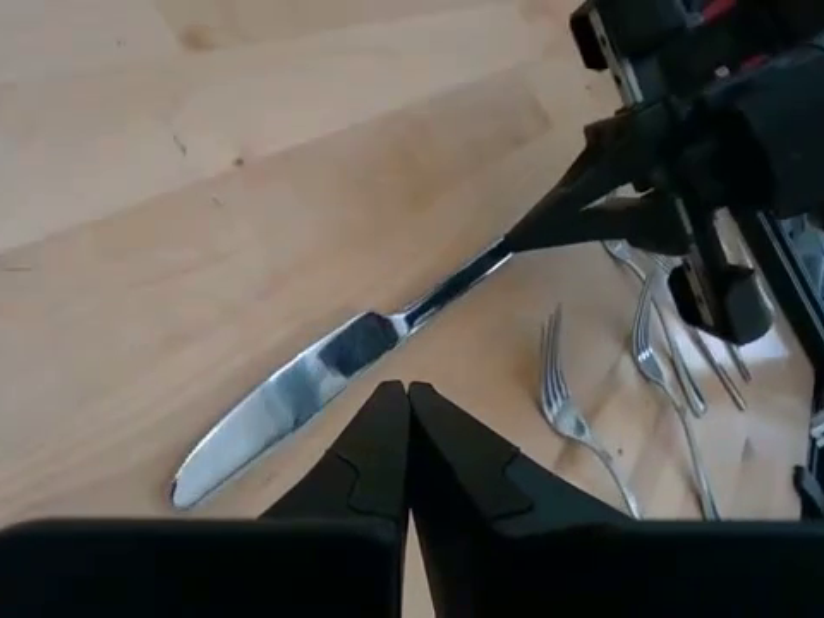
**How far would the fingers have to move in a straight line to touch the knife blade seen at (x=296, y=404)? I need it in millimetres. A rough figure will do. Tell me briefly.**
About 91 mm.

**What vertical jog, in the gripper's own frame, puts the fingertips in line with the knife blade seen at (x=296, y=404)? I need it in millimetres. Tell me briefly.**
You'd move 41 mm down.

